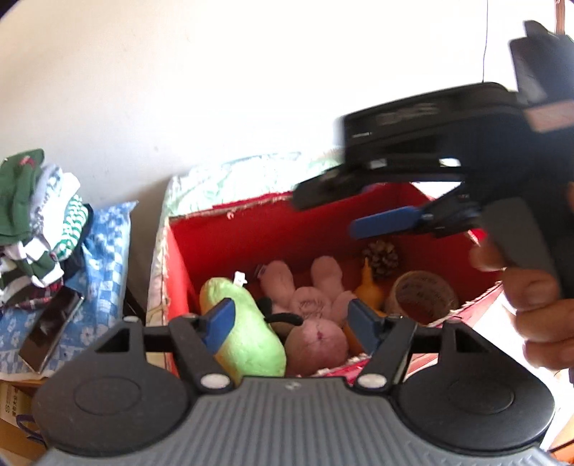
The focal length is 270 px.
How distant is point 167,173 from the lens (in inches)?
22.71

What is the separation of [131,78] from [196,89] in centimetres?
15.5

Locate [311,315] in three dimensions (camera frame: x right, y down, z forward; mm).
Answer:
(15, 77, 262)

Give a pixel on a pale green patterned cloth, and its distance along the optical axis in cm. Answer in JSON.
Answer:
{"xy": [230, 179], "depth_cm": 54.8}

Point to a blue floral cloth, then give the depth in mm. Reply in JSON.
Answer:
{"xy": [104, 265], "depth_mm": 373}

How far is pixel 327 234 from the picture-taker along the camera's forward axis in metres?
0.326

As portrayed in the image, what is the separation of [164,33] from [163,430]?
620 millimetres

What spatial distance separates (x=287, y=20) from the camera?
436 mm

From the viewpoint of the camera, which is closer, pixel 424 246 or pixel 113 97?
pixel 424 246

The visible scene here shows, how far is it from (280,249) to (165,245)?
0.142m

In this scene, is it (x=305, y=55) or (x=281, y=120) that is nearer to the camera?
(x=305, y=55)

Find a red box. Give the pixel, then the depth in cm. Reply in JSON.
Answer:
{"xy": [201, 237], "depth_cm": 26.7}

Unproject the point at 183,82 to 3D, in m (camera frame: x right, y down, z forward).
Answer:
(-0.239, -0.332, 0.463)

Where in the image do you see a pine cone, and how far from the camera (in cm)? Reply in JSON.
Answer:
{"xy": [382, 256], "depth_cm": 33.6}

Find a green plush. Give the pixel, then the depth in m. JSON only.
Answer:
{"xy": [248, 323], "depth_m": 0.225}

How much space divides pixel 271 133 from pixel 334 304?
472 mm

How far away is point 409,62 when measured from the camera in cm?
56.6

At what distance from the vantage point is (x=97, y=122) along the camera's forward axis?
433 mm

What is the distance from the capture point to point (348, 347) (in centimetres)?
23.5

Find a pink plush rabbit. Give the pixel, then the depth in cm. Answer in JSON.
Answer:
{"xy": [312, 308], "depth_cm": 26.8}

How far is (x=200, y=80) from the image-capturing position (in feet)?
1.550

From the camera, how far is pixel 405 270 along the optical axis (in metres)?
0.347

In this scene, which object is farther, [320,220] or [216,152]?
[216,152]
